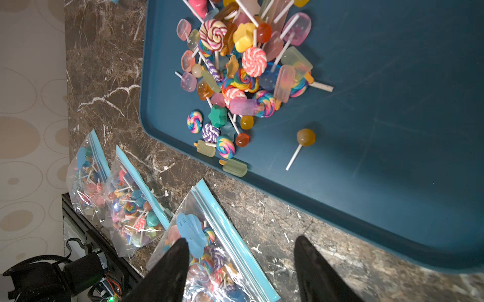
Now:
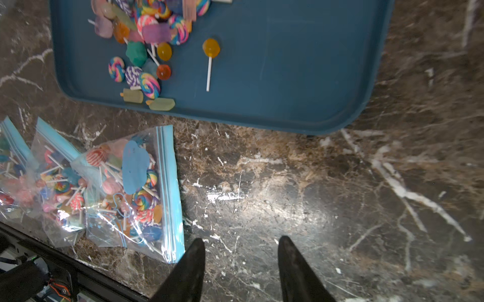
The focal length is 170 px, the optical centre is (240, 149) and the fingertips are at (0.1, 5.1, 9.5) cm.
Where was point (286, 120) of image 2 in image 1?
[378, 226]
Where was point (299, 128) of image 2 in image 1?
[390, 246]
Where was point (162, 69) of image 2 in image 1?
[241, 138]
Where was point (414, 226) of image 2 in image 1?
out of view
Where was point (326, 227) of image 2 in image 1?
out of view
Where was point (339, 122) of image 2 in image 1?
[452, 266]
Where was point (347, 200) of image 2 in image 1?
out of view
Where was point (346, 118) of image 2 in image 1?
[464, 267]
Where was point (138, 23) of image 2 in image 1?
[226, 93]
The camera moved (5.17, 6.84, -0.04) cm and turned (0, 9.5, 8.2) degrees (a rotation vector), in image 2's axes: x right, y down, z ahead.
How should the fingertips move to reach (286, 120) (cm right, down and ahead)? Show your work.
Match in image 1: (378, 226)
Lens distortion: small, but non-square pixels can throw off triangulation
Depth: about 15.0 cm
Right of the camera: about 4.1 cm
Down from the camera: about -2.4 cm
From the fingertips = (right, down, depth) - fingertips = (4.1, -2.4, 15.0) - (0.1, 5.1, 9.5) = (4.0, -7.5, 5.5) cm
Is that point where the fingertips would close? no
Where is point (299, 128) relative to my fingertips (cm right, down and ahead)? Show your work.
Match in image 1: (390, 246)
Lens distortion: small
With the camera's turn undone = (390, 246) rotated by (0, -9.5, -8.2) degrees = (356, 216)
Shift in y = 216 - 128 = 88 px
Pixels from centre = 216 - 149 = 67 px
Depth = (focal length * move down - pixels from centre * move ahead) / shift = (170 * 6.84 - 67 * (-0.04)) / 88 = (1162.8 - (-2.68)) / 88 = 1165.48 / 88 = 13.2 cm
Right of the camera = (x - centre x) * depth / focal length = (299 - 240) * 13.2 / 170 = 4.6 cm
Down from the camera = (y - centre y) * depth / focal length = (128 - 149) * 13.2 / 170 = -1.6 cm
From the fingertips = (right, down, depth) - fingertips = (4.6, -1.6, 13.2) - (0.1, 5.1, 9.5) = (4.5, -6.7, 3.7) cm
Is that point where the fingertips would close? no
